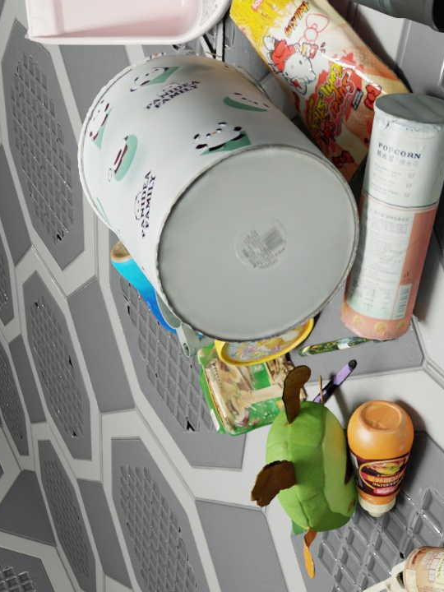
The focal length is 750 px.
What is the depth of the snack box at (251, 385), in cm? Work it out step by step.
Edge pixels: (200, 366), (293, 366)
True size parallel to the image plane ≈ 12.1 cm
Size in the image = 293 − 200 = 93 px
Depth = focal length × true size ÷ size in the image = 750 × 12.1 ÷ 93 = 97.6 cm
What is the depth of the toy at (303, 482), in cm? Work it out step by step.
Edge pixels: (308, 368), (309, 577)
True size parallel to the image plane ≈ 22.7 cm
Size in the image = √((309 − 308)² + (577 − 368)²) = 209 px
Depth = focal length × true size ÷ size in the image = 750 × 22.7 ÷ 209 = 81.5 cm
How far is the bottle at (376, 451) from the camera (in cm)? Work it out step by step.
Edge pixels: (368, 400), (388, 512)
True size parallel to the image plane ≈ 12.0 cm
Size in the image = √((388 − 368)² + (512 − 400)²) = 114 px
Depth = focal length × true size ÷ size in the image = 750 × 12.0 ÷ 114 = 78.9 cm
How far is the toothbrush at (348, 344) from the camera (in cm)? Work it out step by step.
Edge pixels: (301, 356), (384, 340)
True size parallel to the image plane ≈ 9.4 cm
Size in the image = √((384 − 301)² + (356 − 340)²) = 85 px
Depth = focal length × true size ÷ size in the image = 750 × 9.4 ÷ 85 = 82.9 cm
